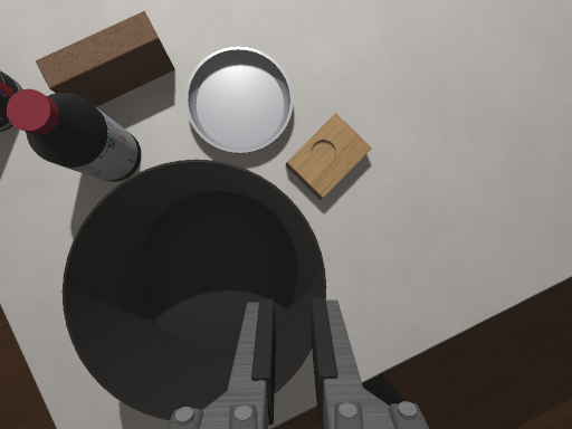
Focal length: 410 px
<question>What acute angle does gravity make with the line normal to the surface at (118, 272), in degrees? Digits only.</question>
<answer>87</answer>
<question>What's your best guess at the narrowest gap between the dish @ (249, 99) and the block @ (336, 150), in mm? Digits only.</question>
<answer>26</answer>
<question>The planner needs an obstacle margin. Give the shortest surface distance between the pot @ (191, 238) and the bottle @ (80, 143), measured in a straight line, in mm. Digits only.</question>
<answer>48</answer>
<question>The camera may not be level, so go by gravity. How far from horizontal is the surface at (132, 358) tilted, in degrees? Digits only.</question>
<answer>88</answer>
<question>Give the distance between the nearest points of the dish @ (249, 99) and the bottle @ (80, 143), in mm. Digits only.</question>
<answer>63</answer>
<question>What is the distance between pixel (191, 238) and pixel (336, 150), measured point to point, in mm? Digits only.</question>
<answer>187</answer>
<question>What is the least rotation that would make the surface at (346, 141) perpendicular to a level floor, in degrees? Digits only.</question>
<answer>90</answer>
